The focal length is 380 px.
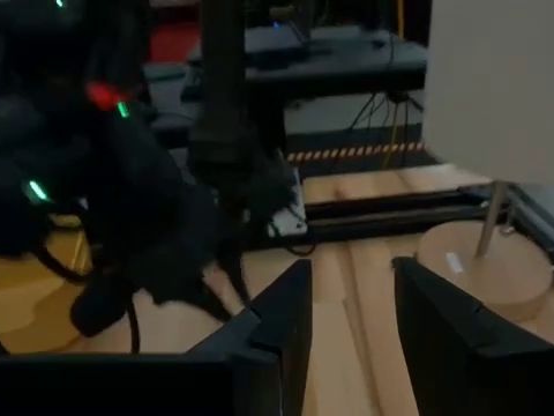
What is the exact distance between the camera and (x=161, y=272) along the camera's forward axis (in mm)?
238

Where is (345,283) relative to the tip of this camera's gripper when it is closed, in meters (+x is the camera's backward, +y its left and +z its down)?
(-0.324, -0.061, 0.069)

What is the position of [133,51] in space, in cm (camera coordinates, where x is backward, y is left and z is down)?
(-23.6, 8.7, -9.5)

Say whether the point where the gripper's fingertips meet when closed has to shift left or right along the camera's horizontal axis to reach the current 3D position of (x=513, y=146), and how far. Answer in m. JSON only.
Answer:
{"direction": "right", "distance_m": 0.157}

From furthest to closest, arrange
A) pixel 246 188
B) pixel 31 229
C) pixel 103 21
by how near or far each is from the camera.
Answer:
pixel 246 188, pixel 103 21, pixel 31 229

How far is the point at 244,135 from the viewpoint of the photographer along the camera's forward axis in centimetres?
42.5

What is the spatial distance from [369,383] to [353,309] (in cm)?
8.7

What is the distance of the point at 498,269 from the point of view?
0.376 meters

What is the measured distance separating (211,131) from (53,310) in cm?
23.1

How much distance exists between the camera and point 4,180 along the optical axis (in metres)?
0.190

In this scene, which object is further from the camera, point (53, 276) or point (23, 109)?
point (53, 276)

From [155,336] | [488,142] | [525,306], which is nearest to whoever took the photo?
[488,142]

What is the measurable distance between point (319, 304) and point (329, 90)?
1.554 ft

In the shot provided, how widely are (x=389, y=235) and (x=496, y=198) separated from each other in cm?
16.4

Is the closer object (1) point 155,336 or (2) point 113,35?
(2) point 113,35

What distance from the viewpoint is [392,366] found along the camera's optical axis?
0.334 meters

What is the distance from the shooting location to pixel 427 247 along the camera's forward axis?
420mm

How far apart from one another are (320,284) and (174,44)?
84.13 inches

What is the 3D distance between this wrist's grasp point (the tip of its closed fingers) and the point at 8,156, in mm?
180

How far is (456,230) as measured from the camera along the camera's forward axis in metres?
0.440

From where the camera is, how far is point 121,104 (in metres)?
0.239

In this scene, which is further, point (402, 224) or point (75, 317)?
point (402, 224)

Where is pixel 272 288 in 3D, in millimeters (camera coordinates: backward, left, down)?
(-86, 1, 18)

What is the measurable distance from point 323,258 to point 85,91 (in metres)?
0.329

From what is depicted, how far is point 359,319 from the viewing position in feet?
1.262

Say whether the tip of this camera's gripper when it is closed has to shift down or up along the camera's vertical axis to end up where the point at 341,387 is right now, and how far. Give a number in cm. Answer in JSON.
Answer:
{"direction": "down", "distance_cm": 13.9}

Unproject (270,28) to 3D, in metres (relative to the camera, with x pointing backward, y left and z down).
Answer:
(-0.931, 0.014, -0.443)
